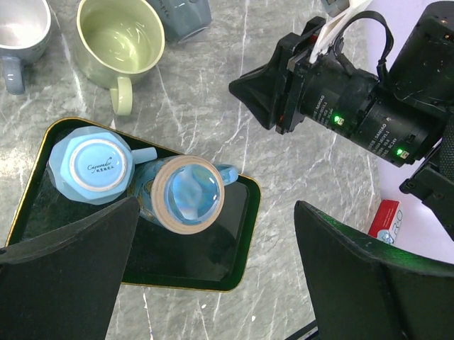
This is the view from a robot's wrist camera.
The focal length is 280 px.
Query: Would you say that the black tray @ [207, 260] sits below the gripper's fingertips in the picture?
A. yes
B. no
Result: A. yes
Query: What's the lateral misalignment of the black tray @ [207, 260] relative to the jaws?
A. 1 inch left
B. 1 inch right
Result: A. 1 inch left
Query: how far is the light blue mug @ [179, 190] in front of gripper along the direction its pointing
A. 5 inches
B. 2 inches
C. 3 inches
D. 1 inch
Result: C. 3 inches
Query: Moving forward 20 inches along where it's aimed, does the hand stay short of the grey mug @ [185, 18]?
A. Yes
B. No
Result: B. No
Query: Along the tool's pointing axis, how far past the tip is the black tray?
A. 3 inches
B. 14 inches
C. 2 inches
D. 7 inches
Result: A. 3 inches
